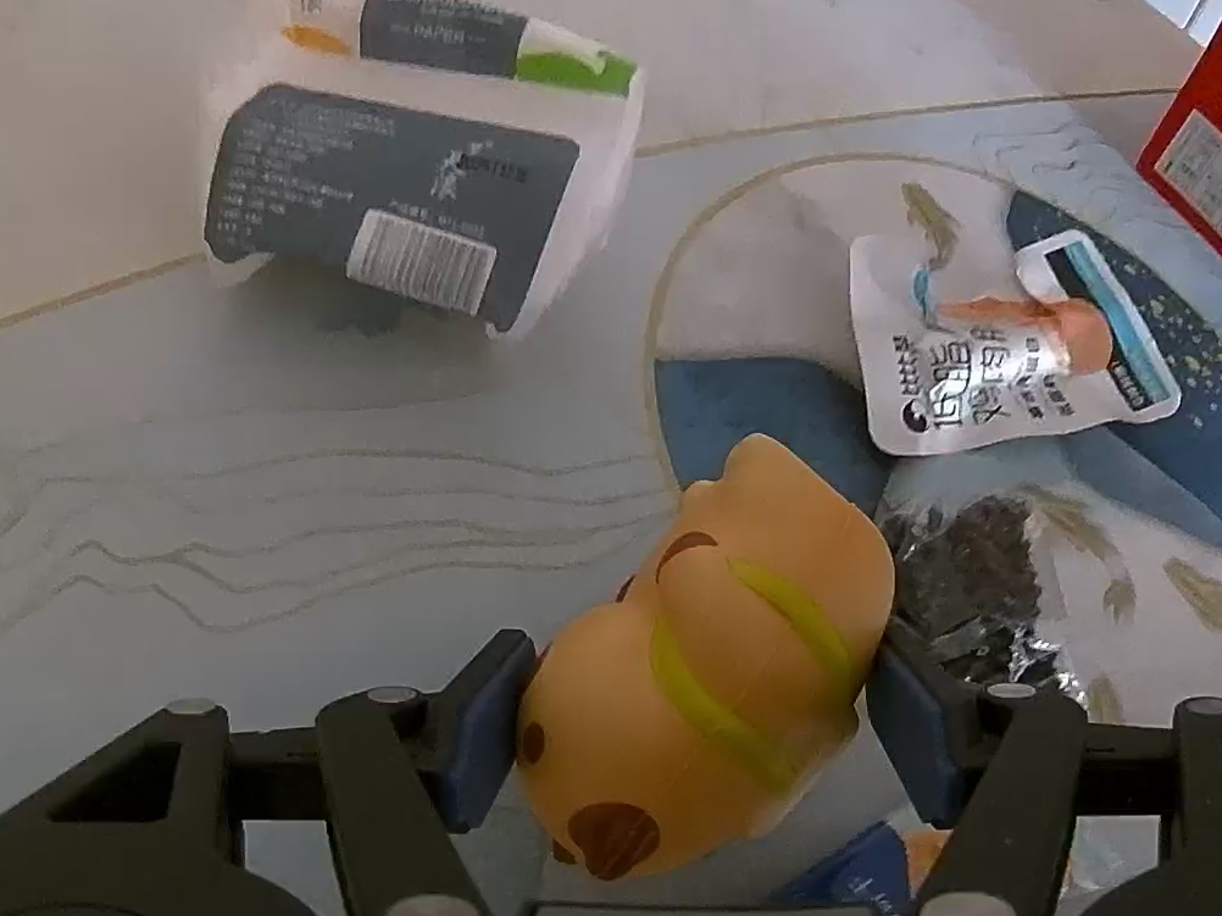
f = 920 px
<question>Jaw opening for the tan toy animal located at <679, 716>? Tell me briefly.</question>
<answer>That'd be about 3.8 cm.</answer>
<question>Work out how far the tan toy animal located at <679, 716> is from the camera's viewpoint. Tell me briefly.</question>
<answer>Approximately 11.8 cm.</answer>
